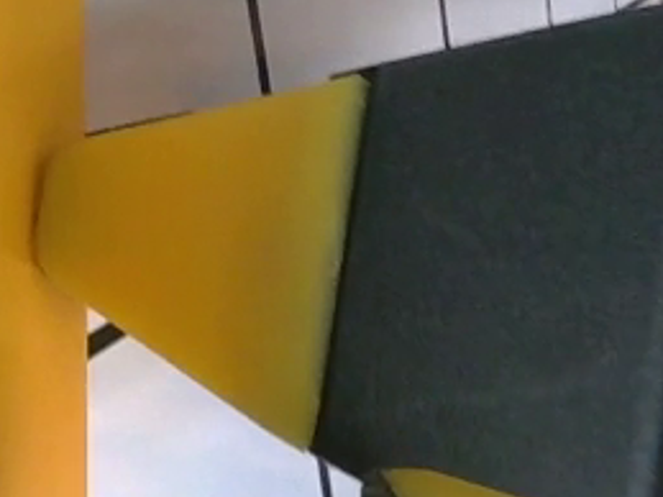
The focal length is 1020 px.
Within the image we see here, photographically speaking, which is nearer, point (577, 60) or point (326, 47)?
point (577, 60)

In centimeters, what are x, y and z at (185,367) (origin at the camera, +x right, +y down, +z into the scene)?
(-1.4, 1.2, 10.0)

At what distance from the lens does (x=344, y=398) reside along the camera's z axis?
0.096 meters

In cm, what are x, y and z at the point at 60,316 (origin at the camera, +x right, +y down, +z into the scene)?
(-3.2, 0.8, 11.7)

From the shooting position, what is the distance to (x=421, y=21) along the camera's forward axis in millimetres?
275

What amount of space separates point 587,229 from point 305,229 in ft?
0.086

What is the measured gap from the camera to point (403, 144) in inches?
3.76

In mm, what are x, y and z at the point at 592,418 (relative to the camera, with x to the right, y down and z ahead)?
(23, 15, 101)

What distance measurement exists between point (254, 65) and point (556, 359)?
11.7 centimetres

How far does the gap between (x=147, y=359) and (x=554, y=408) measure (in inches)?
3.54

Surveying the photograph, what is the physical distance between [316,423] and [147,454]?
0.087 meters

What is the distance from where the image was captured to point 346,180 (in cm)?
9.5

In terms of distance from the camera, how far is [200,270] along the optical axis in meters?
0.099

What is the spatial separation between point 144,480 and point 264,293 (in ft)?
0.295

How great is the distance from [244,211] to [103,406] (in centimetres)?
7.8

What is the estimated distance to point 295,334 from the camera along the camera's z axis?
0.309 feet

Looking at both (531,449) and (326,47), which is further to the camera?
(326,47)

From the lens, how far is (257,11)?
0.664 feet

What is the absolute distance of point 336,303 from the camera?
3.78 inches

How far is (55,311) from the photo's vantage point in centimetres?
11.6
